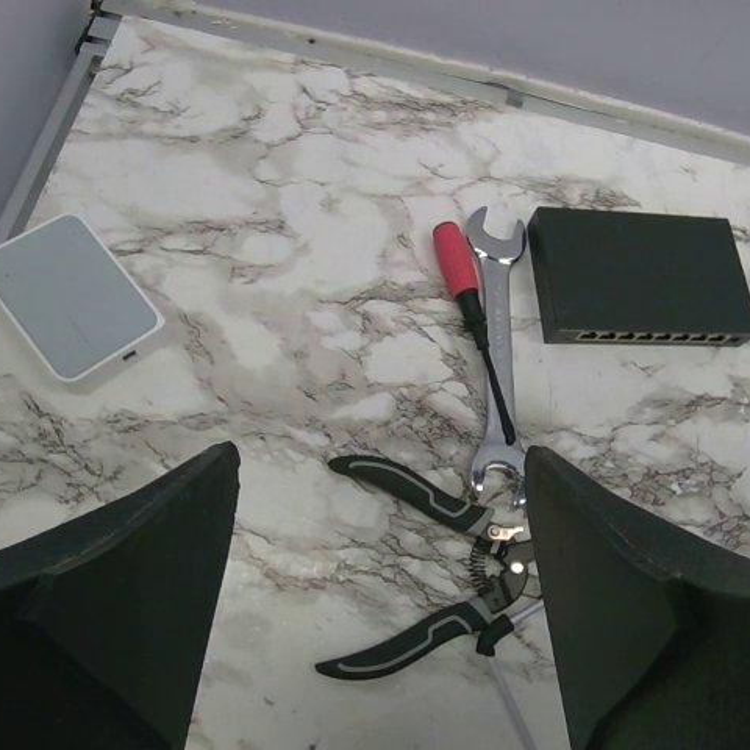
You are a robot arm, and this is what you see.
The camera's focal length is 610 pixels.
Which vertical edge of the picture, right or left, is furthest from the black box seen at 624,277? left
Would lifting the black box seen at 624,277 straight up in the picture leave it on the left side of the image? no
